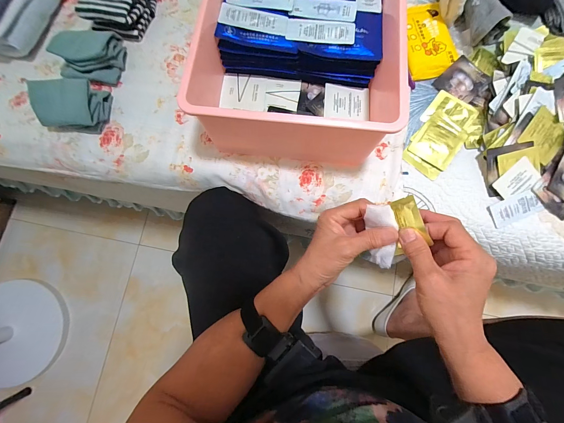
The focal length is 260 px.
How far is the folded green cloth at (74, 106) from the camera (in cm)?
36.8
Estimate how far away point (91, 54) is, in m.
0.357
